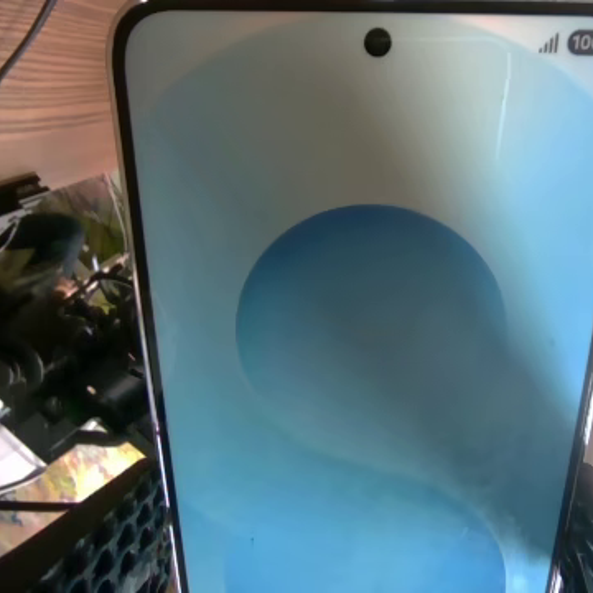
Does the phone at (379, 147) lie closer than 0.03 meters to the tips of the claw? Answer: Nope.
